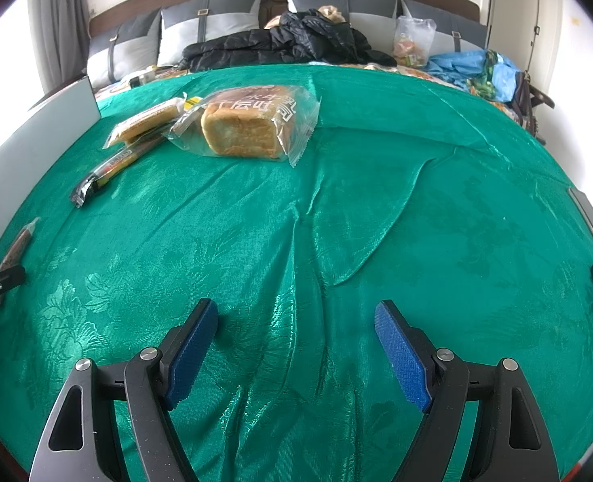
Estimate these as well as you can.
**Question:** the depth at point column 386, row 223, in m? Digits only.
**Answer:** 0.157

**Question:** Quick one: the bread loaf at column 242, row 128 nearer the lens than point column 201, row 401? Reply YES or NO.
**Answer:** NO

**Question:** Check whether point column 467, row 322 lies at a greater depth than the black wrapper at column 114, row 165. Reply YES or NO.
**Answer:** NO

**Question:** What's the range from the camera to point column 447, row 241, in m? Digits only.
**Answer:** 0.148

